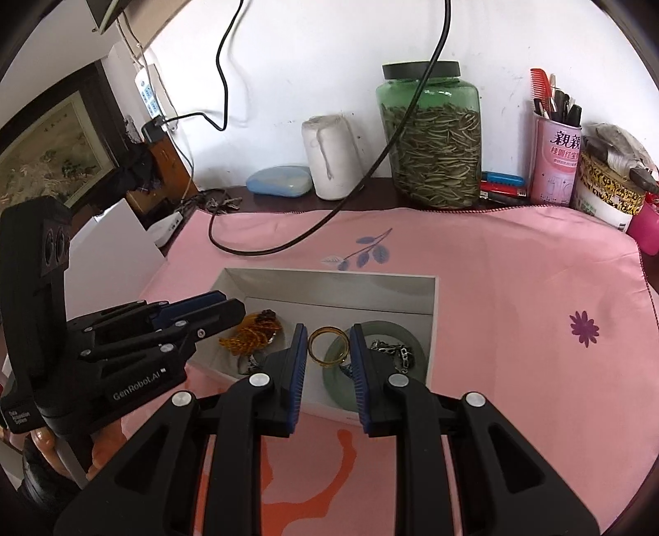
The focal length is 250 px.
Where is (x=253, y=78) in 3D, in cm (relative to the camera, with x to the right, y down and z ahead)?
(-12.2, -31.3, 31.4)

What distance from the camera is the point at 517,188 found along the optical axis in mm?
253

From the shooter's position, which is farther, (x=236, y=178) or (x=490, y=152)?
(x=236, y=178)

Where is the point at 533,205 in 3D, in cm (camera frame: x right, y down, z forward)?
(23.0, -7.2, 20.6)

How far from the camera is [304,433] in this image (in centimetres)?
14.7

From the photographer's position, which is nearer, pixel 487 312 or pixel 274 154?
pixel 487 312

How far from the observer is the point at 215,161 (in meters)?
0.502

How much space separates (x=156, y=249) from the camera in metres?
0.354

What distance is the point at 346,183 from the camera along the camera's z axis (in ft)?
1.093

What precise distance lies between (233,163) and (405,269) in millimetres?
440

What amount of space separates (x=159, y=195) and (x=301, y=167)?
2.263 metres

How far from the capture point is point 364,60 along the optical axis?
0.241 m

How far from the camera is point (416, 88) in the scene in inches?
7.31

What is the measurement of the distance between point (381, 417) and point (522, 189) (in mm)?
338

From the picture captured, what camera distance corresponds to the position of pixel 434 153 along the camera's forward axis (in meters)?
0.226

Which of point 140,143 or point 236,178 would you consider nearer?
point 236,178

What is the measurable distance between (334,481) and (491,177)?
370 mm
